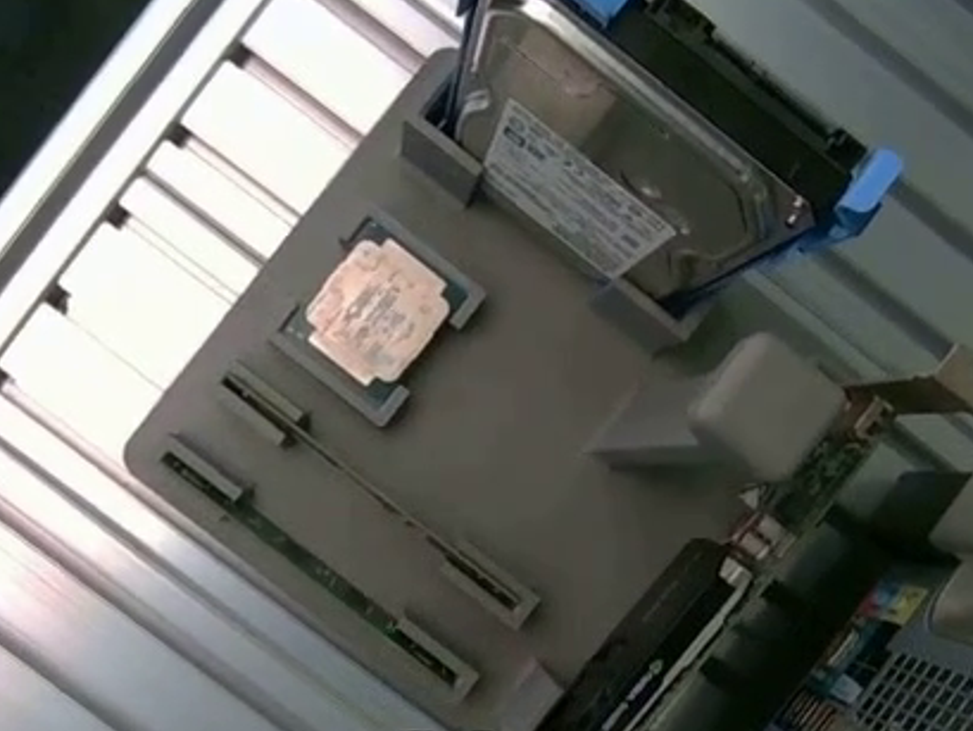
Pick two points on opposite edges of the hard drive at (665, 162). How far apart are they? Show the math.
Actual span ≈ 10.2 cm
Opposite edges: (474, 5), (774, 251)
Apparent span = √((774 − 474)² + (251 − 5)²) = 388 px
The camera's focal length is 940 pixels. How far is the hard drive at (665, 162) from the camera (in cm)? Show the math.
Distance = focal length × actual span ÷ apparent span = 940 × 10.2 ÷ 388 = 24.7 cm
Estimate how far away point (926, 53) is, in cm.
37.8
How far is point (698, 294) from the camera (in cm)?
31.4
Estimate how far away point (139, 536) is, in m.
0.372
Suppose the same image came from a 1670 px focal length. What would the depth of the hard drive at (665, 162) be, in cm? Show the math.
Distance = focal length × actual span ÷ apparent span = 1670 × 10.2 ÷ 388 = 43.9 cm
